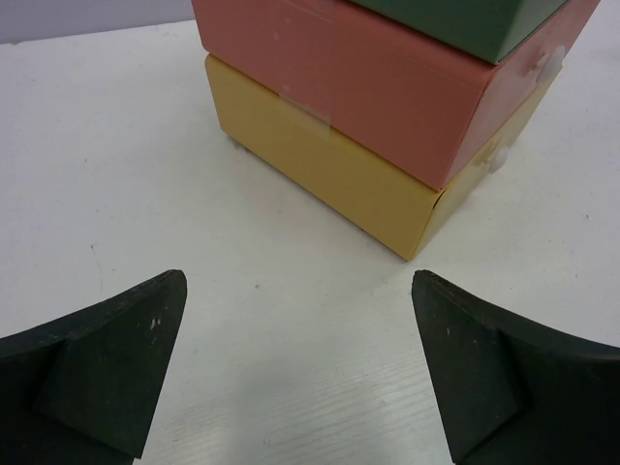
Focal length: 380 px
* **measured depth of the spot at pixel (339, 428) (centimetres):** 20
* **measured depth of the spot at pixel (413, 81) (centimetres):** 17
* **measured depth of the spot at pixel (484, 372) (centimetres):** 9
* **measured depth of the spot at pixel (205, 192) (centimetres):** 30
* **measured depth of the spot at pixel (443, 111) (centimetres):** 17
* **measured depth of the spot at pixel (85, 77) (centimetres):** 38
